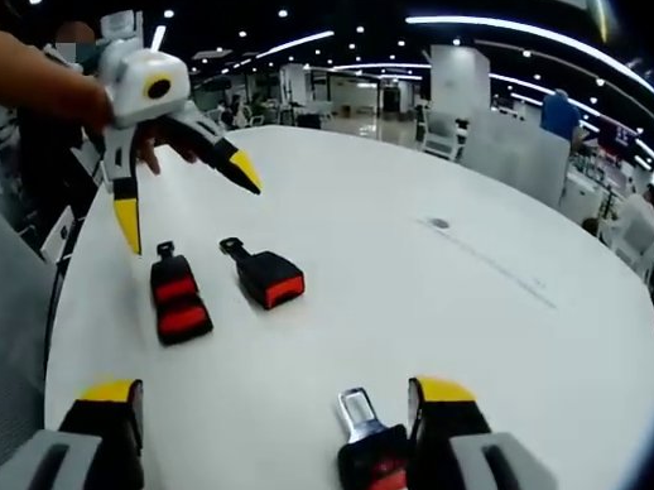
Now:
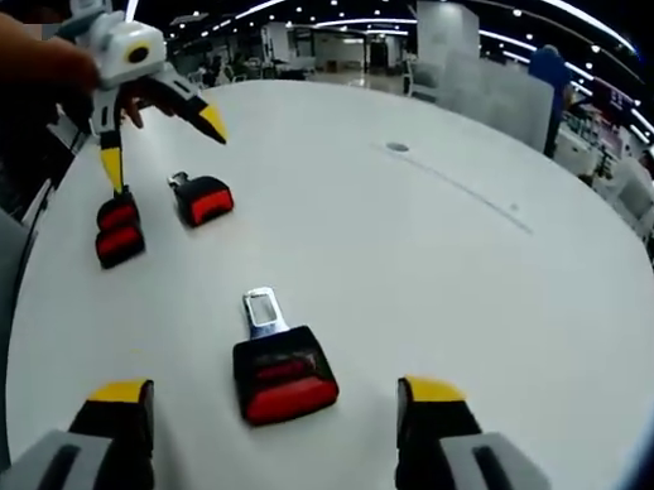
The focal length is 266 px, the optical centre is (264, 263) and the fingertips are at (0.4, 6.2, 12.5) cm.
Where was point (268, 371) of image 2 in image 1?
[374, 467]
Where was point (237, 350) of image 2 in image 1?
[345, 450]
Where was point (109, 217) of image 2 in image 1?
[165, 289]
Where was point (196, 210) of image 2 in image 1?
[270, 294]
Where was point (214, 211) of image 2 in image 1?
[286, 295]
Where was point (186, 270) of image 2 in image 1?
[265, 360]
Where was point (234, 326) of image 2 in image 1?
[326, 421]
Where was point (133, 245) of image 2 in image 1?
[200, 327]
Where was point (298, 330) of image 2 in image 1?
[395, 428]
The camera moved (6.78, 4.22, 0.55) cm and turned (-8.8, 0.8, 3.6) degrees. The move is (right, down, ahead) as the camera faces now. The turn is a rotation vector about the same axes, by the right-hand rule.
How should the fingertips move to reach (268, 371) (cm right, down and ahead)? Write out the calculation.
Match in image 1: (374, 467)
Lens distortion: too large to triangulate
Estimated depth ≈ 11.9 cm
Right of the camera ≈ 0.2 cm
Down from the camera ≈ 5.1 cm
From the fingertips = (right, down, depth) - fingertips = (0.2, 5.1, 11.9) - (0.4, 6.2, 12.5) = (-0.2, -1.1, -0.6) cm
Is that point where the fingertips would close? maybe
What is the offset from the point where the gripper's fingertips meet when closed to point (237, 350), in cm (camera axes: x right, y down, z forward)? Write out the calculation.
Match in image 1: (345, 450)
Lens distortion: too large to triangulate
Estimated depth ≈ 13.5 cm
Right of the camera ≈ -1.4 cm
Down from the camera ≈ 4.6 cm
From the fingertips = (right, down, depth) - fingertips = (-1.4, 4.6, 13.5) - (0.4, 6.2, 12.5) = (-1.8, -1.6, 1.0) cm
Is that point where the fingertips would close? maybe
